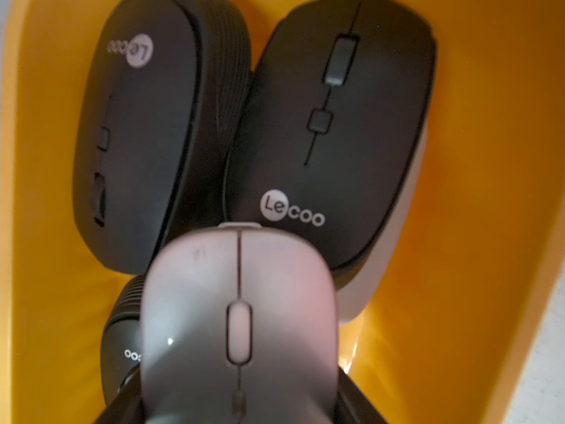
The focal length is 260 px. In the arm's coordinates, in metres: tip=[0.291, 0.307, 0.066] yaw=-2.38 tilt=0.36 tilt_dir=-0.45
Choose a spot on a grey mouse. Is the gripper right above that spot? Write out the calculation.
Grey mouse: at (239, 323)
Spot straight below the gripper: (247, 382)
Error right in the picture: about -0.002 m
Error up in the picture: about 0.025 m
Picture right, in the arm's axes = (cos(yaw), sin(yaw)) = (cos(-2.38), sin(-2.38)) = (-0.724, -0.690)
Picture up, in the arm's axes = (-sin(yaw), cos(yaw)) = (0.690, -0.724)
Move = error right * picture right + error up * picture up = -0.002 * (-0.724, -0.690) + 0.025 * (0.690, -0.724) = (0.019, -0.017) m
New position = tip + move = (0.291, 0.307) + (0.019, -0.017) = (0.310, 0.290) m
Length of the move = sqrt(0.019^2 + (-0.017)^2) = 0.025 m
Lined up (within 0.02 m)? 0.025 >= 0.02, so no
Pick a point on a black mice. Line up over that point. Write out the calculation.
Black mice: at (143, 140)
Spot straight below the gripper: (247, 382)
Error right in the picture: about -0.033 m
Error up in the picture: about 0.078 m
Picture right, in the arm's axes = (cos(yaw), sin(yaw)) = (cos(-2.38), sin(-2.38)) = (-0.724, -0.690)
Picture up, in the arm's axes = (-sin(yaw), cos(yaw)) = (0.690, -0.724)
Move = error right * picture right + error up * picture up = -0.033 * (-0.724, -0.690) + 0.078 * (0.690, -0.724) = (0.078, -0.034) m
New position = tip + move = (0.291, 0.307) + (0.078, -0.034) = (0.369, 0.273) m
Length of the move = sqrt(0.078^2 + (-0.034)^2) = 0.085 m
Lined up before the move (within 0.02 m)? 0.085 >= 0.02, so no
